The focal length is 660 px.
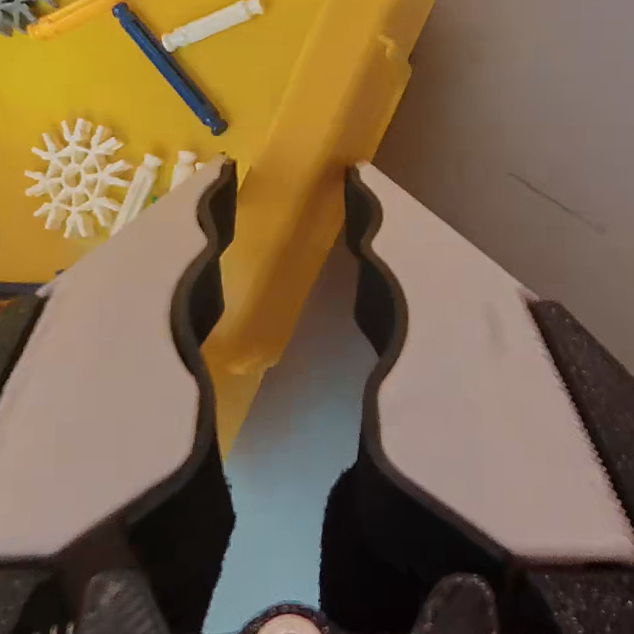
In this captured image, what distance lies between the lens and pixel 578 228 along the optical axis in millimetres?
168

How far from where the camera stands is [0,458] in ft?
0.242

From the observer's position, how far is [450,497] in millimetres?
72

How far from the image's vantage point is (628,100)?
16.2 centimetres

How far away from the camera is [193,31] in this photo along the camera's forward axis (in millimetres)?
182

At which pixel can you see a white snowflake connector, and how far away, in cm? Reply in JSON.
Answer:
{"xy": [77, 176], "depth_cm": 20.6}

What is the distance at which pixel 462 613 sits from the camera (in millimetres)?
62

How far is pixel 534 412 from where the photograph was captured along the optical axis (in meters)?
0.081

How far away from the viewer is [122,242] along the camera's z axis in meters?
0.105
